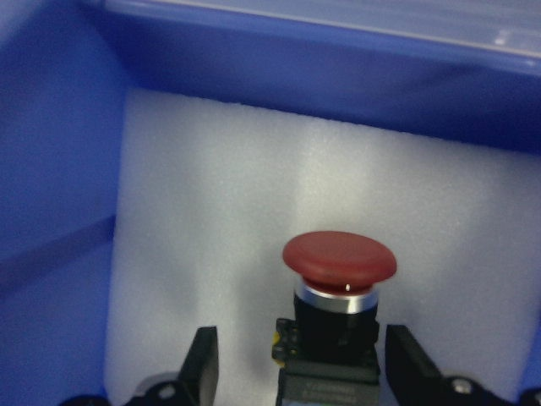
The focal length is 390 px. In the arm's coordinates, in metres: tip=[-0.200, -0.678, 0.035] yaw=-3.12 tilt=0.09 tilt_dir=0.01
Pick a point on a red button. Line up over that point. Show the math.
Red button: at (336, 262)
Going straight down, the gripper lands at: (301, 344)
Gap right in the picture ≈ 0.013 m
Gap up in the picture ≈ 0.040 m
Picture right, in the arm's axes = (cos(yaw), sin(yaw)) = (cos(-3.12), sin(-3.12)) = (-1.000, -0.022)
Picture up, in the arm's axes = (-sin(yaw), cos(yaw)) = (0.022, -1.000)
Move = gap right × picture right + gap up × picture up = 0.013 × (-1.000, -0.022) + 0.040 × (0.022, -1.000) = (-0.012, -0.040) m
Target = tip + move = (-0.200, -0.678) + (-0.012, -0.040) = (-0.212, -0.718) m
Distance to move = √((-0.012)² + (-0.040)²) = 0.042 m
Already lined up (within 0.02 m)? 0.042 ≥ 0.02, so no
